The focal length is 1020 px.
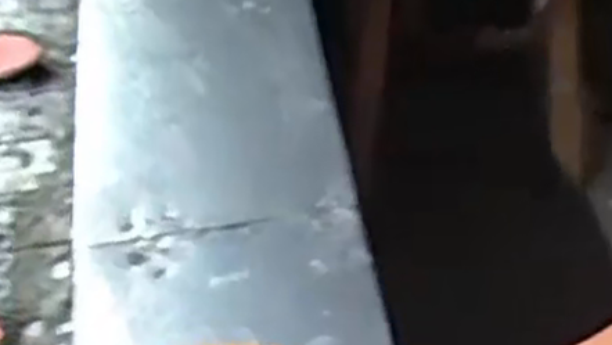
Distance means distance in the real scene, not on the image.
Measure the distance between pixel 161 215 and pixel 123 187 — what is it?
0.046 meters

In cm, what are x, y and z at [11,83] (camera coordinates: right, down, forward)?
(-29.2, -8.8, 100.9)

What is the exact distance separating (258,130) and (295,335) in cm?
21.6

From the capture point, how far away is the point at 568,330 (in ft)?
6.991

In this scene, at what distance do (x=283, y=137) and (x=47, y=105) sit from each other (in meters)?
0.242

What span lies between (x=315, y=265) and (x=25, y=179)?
0.291 meters

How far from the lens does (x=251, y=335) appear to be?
790 millimetres

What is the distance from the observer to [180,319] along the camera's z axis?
793 millimetres

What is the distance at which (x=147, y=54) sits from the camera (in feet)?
3.221

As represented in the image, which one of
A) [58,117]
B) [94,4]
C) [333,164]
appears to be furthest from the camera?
[94,4]

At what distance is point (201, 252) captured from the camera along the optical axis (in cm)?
83.3

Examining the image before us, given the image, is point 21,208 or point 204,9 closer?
point 21,208

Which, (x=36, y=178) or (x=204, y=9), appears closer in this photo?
(x=36, y=178)

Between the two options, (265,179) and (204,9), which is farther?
(204,9)

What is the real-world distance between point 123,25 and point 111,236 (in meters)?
0.284

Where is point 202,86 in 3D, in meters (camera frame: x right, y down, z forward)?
(-0.097, -0.081, 0.953)

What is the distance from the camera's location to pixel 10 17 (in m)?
1.118

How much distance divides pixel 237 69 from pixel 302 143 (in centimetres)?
11.7

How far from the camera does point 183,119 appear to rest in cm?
93.2

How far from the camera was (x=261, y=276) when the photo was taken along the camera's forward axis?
2.683 ft

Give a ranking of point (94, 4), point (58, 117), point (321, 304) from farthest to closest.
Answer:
point (94, 4) → point (58, 117) → point (321, 304)

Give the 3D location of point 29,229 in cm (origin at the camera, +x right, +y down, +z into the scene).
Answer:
(-23.9, 4.9, 88.7)

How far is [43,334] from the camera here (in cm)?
82.2
